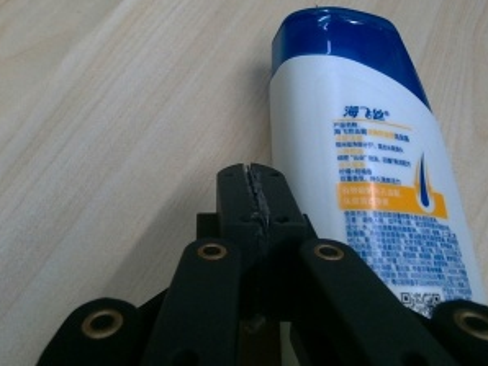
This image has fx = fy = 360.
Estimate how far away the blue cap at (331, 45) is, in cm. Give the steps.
Real span ≈ 4.6 cm
Endpoints: (278, 33), (412, 63)
Span in pixels = √((412 - 278)² + (63 - 33)²) = 137 px
Distance = focal length · real span / span in pixels = 360 · 4.6 / 137 = 12.1 cm
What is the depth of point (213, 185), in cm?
12.7
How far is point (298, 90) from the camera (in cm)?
10.8
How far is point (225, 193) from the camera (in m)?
0.088
